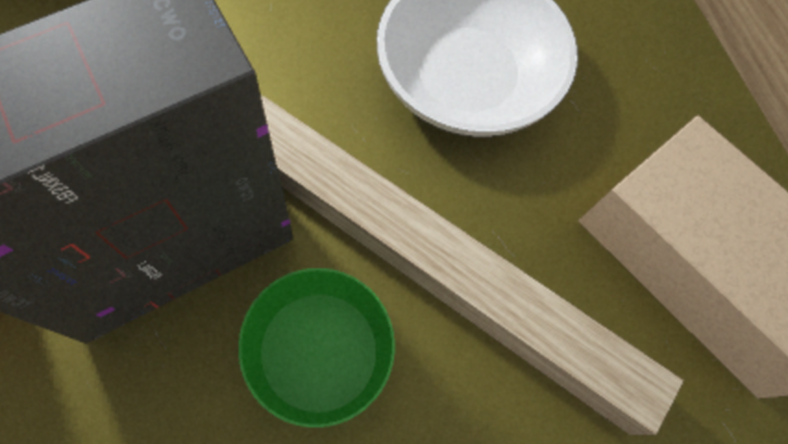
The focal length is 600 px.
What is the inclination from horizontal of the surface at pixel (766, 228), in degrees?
About 0°
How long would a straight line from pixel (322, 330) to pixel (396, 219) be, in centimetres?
About 6 centimetres
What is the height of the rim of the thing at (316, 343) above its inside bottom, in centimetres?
About 2 centimetres
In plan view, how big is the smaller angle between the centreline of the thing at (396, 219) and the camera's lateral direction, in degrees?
About 35°
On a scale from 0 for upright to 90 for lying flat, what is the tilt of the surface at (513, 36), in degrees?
About 62°
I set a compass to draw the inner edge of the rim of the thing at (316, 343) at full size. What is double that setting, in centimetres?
About 6 centimetres
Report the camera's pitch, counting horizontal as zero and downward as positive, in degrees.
About 70°
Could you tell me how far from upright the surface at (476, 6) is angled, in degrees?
About 54°
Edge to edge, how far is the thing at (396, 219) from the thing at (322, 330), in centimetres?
About 2 centimetres
